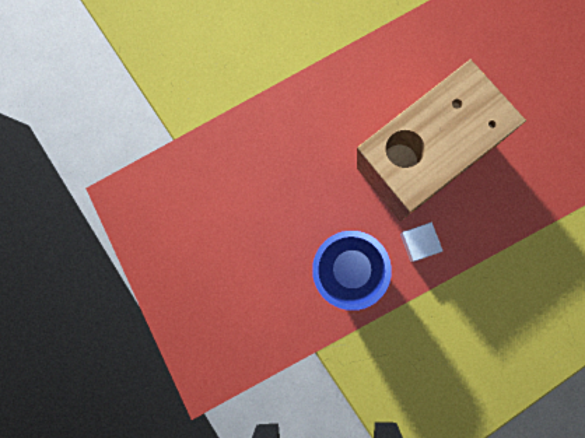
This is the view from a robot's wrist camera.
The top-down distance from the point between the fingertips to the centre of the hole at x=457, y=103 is 6.2 inches.
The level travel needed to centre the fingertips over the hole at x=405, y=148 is 4.6 inches.
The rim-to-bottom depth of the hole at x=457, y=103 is 0.3 inches.
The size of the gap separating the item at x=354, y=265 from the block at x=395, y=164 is 1.1 inches.
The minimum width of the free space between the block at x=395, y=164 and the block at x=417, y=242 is 0.3 inches.
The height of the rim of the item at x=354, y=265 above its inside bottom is 2.8 inches.
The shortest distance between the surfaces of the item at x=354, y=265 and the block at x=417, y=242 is 0.9 inches.
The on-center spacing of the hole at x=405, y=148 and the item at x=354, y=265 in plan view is 3.4 inches.
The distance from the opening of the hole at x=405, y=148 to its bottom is 1.6 inches.
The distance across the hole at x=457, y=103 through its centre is 0.3 inches.
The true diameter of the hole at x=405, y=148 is 1.0 inches.
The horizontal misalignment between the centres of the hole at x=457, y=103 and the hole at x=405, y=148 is 1.8 inches.
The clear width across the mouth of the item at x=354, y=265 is 1.7 inches.
